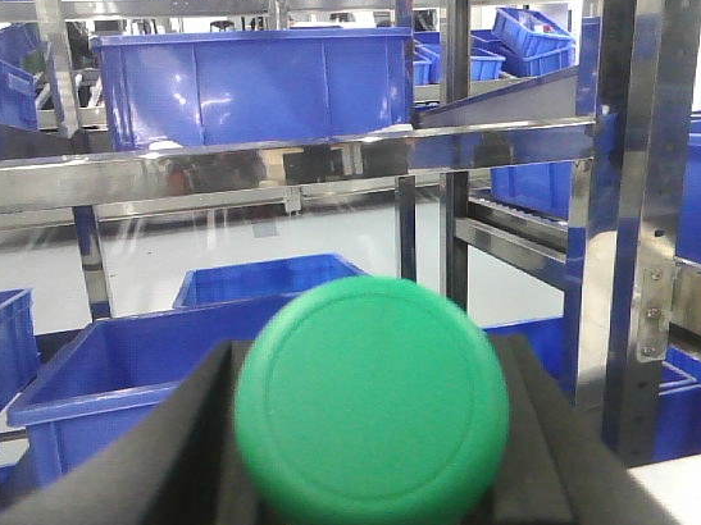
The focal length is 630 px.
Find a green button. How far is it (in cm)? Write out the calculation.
Position in the image: (372, 412)
Edges: (275, 317), (468, 510)
Size in the image = sqrt((468 - 275)^2 + (510 - 317)^2) = 273 px
Physical size: about 3.5 cm
Depth = focal length * physical size / size in the image = 630 * 3.5 / 273 = 8.1 cm
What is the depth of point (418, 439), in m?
0.08
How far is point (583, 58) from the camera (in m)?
0.62
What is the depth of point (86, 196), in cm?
52.7
